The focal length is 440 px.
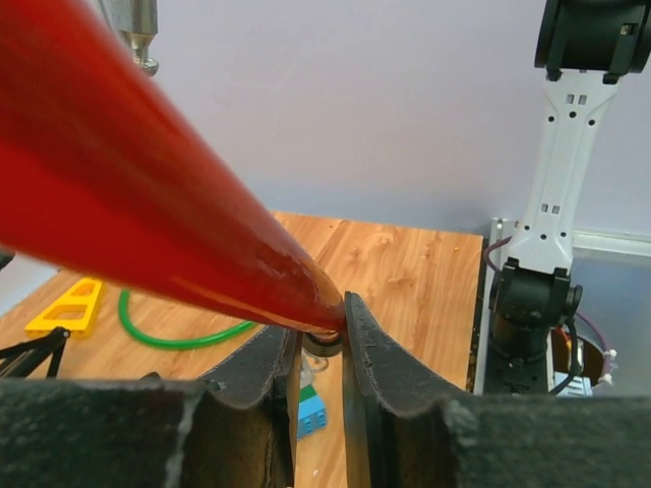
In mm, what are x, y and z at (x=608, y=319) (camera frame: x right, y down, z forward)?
(388, 104, 593)

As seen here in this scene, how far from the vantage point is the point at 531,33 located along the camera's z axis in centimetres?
62.2

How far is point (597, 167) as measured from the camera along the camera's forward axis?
692 millimetres

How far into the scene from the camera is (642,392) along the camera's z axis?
49.8 cm

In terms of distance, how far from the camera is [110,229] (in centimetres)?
4.4

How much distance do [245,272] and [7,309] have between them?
0.834m

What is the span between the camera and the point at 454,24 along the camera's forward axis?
651 mm

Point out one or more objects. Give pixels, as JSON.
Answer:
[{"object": "red cable lock", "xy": [93, 173]}]

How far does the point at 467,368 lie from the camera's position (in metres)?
0.547

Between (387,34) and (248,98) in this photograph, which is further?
(248,98)

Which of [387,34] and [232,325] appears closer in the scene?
[232,325]

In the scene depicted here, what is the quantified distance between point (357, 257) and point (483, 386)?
12.06 inches

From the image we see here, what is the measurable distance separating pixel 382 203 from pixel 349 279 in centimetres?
22.3

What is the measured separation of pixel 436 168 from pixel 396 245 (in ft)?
0.522

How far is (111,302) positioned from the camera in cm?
70.0

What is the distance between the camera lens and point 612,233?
739 millimetres

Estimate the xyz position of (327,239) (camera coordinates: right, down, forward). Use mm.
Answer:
(3, -8, 800)
